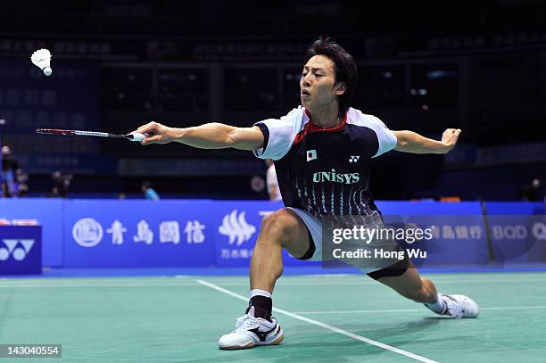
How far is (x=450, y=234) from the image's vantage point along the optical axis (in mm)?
11938

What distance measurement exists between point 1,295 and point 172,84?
21.8 meters

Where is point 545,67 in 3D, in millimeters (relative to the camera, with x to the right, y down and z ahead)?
(9089, -3808, 26016)

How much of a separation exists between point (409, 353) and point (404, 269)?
926 millimetres

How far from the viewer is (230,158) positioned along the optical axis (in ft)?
92.6

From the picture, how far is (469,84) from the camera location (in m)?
27.8

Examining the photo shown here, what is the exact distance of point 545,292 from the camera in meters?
7.46

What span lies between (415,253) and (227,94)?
21526 mm

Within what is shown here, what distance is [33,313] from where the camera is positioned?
230 inches

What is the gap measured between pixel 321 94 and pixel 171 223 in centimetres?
724

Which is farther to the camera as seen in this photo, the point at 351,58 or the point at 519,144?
the point at 519,144

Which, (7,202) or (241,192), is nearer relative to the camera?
(7,202)

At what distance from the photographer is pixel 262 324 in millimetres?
4113

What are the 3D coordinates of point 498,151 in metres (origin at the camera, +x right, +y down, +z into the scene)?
(7.25, -0.98, 25.11)

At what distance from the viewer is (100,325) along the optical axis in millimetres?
5062

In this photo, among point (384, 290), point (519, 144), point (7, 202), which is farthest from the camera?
point (519, 144)

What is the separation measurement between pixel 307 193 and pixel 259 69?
2462cm

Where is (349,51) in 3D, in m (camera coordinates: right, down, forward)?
(2.79, -4.76, 28.50)

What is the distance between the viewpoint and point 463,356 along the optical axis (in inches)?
149

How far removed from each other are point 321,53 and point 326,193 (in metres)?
0.81

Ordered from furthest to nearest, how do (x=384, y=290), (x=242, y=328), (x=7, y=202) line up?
(x=7, y=202), (x=384, y=290), (x=242, y=328)

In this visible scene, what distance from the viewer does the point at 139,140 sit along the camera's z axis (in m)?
3.38

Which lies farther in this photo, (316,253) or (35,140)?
(35,140)
